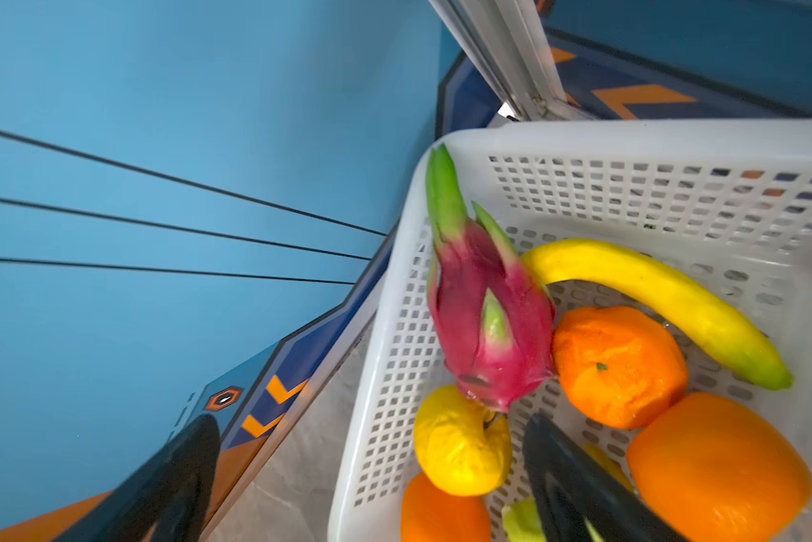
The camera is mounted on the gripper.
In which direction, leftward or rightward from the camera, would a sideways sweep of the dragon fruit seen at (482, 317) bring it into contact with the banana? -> rightward
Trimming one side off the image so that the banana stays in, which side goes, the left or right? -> left
